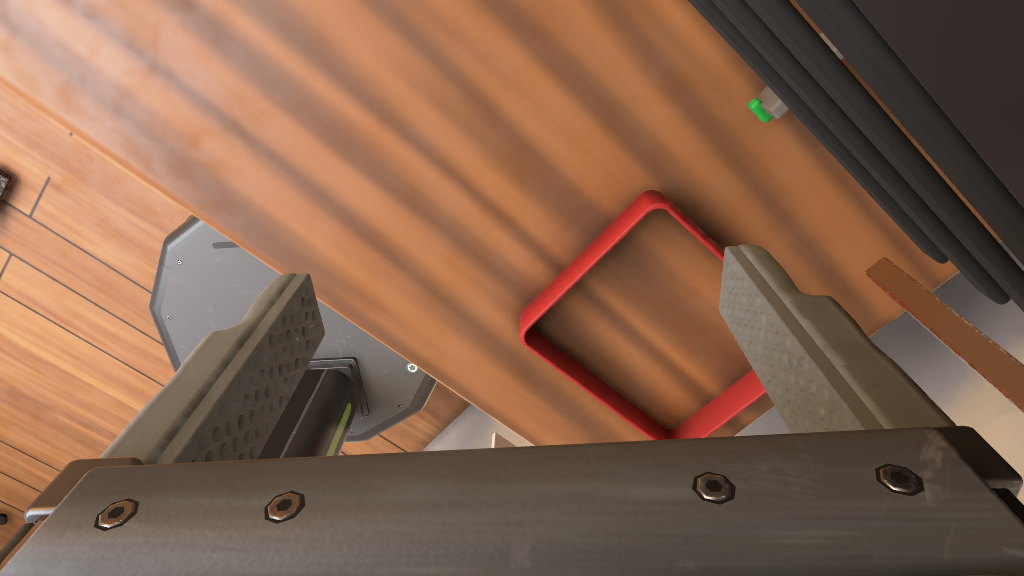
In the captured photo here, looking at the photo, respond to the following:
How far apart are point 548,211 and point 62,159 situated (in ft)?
3.967

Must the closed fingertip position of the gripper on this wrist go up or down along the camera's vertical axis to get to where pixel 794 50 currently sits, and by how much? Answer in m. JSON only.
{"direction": "up", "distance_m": 0.062}

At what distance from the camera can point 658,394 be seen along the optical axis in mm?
442

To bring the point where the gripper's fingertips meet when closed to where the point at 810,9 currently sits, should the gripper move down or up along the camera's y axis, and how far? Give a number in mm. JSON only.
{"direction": "up", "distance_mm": 56}

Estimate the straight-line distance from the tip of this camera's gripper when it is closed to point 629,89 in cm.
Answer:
22.2

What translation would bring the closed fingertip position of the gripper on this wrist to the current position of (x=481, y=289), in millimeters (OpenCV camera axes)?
(-22, 0, 241)

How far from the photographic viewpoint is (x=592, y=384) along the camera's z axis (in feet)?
1.381

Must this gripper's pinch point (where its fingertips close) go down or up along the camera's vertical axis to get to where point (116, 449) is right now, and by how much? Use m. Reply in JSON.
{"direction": "down", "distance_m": 0.027}

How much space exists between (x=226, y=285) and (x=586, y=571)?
41.00 inches

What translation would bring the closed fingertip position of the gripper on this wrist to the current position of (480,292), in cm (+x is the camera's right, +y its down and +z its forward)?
(-2.3, 0.2, 24.2)

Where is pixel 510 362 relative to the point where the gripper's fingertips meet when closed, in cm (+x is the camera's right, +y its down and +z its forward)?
(-0.2, 5.3, 26.8)

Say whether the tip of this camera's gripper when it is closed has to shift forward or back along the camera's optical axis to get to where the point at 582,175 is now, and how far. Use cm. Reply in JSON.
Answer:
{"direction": "forward", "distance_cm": 20.2}

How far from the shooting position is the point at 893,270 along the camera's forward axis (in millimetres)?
325

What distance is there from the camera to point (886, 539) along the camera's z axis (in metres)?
0.061

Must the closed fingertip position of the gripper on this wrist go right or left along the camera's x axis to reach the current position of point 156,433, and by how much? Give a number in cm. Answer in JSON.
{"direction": "left", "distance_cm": 6.4}

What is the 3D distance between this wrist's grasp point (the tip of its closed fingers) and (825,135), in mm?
144

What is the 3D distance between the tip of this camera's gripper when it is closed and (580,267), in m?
0.216

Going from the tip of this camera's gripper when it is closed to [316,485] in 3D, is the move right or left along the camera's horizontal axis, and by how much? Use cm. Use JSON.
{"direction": "left", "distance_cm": 2.5}

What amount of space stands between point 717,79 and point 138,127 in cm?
34.4

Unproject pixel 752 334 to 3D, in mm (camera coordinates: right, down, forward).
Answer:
(56, 11, 138)
